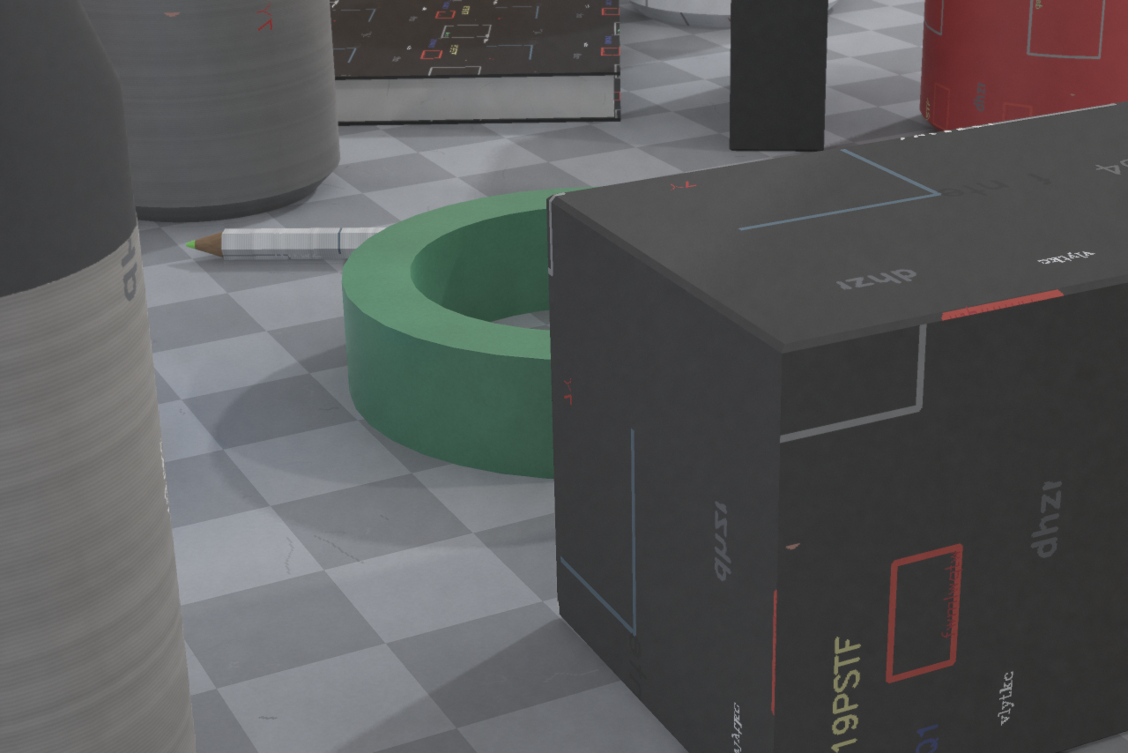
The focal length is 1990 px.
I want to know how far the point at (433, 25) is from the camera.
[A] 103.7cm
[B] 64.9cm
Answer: B
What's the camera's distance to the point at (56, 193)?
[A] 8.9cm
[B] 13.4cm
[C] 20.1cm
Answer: C
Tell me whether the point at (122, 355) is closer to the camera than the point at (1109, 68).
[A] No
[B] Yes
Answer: B
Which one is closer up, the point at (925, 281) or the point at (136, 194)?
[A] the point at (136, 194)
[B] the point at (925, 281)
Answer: B
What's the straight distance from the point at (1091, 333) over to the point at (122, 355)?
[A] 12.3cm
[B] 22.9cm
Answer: A
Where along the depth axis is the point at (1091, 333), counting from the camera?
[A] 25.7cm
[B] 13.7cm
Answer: A
